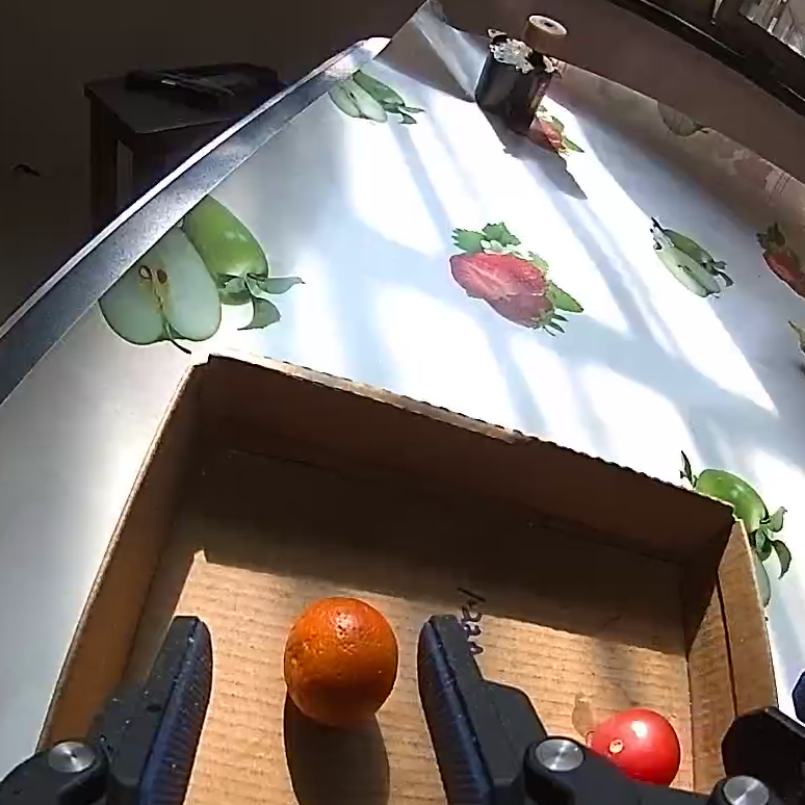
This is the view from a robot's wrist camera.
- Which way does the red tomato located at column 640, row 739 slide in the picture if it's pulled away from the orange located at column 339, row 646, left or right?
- Right.
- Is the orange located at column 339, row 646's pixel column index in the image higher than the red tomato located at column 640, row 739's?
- No.
